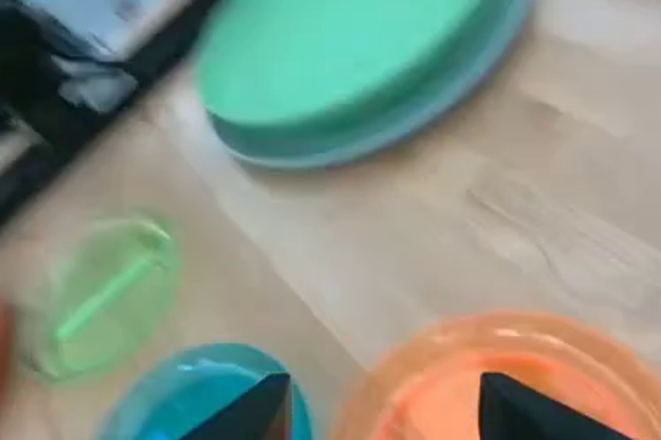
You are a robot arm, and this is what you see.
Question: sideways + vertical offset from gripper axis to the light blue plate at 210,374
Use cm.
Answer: The gripper should go 8.2 cm to the left and 10.9 cm down.

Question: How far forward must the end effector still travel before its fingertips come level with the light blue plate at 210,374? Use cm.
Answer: That'd be 21.3 cm.

